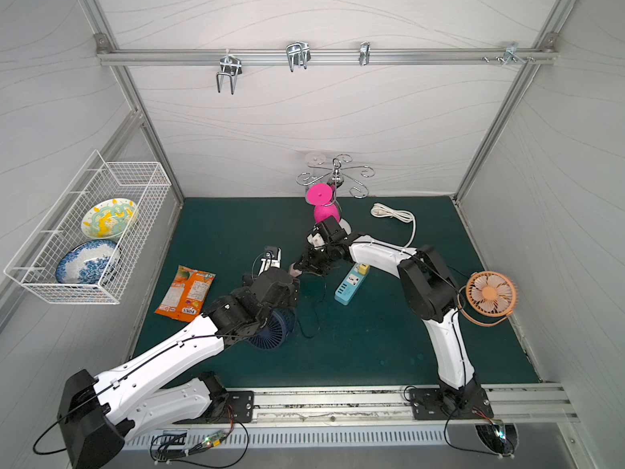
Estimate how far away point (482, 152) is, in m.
1.081
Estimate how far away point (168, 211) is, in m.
1.220
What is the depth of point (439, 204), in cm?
122.3
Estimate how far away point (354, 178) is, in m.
0.883
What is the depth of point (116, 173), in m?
0.790
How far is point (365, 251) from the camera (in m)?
0.704
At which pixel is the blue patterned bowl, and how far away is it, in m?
(90, 262), 0.642 m
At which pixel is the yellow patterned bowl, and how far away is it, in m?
(108, 219), 0.716 m
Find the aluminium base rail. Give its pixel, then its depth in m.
(274, 405), 0.764 m
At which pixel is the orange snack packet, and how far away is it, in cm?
(188, 291), 93.5 cm
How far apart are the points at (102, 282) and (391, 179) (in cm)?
102.5
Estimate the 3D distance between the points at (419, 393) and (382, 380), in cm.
9.6
